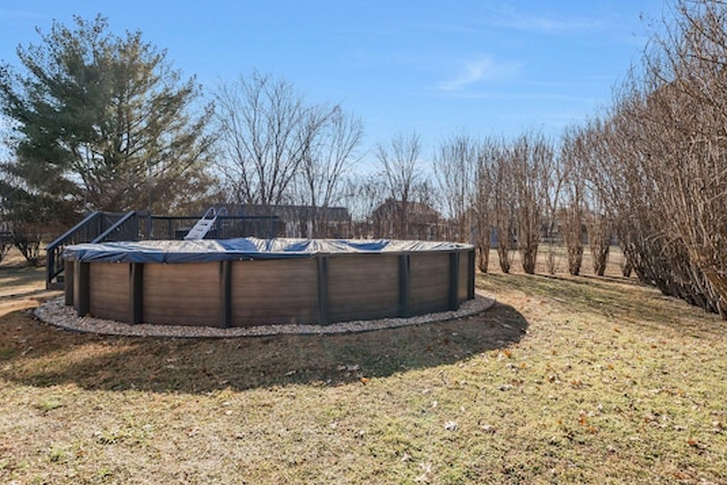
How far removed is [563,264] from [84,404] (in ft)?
42.3

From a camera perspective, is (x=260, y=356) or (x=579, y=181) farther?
(x=579, y=181)

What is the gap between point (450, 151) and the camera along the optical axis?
13.0 meters

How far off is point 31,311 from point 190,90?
12992mm

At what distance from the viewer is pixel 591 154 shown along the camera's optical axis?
36.5ft

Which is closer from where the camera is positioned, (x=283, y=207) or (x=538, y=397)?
(x=538, y=397)

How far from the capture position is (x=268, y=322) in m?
5.27

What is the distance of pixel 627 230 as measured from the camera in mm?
10541

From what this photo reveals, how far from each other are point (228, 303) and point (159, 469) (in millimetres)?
2829

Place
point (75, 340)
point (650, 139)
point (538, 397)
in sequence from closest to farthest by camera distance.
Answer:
point (538, 397) → point (75, 340) → point (650, 139)

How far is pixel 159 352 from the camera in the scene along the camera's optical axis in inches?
177

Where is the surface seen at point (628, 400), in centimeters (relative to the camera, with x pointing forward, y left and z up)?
(332, -206, -122)

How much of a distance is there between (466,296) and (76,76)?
15.6m

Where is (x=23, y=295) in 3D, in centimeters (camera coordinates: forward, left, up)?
(833, 623, -96)

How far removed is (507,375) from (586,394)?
0.65 m

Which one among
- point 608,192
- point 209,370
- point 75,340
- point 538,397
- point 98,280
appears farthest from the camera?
point 608,192

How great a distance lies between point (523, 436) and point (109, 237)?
327 inches

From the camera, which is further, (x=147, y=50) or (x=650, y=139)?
(x=147, y=50)

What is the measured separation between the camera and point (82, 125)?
48.4 ft

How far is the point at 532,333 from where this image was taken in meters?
5.32

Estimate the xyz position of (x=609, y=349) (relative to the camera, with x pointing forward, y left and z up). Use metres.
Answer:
(4.69, -2.71, -1.18)

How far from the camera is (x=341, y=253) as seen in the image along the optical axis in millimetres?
5255

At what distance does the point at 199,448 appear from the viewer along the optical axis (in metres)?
2.65
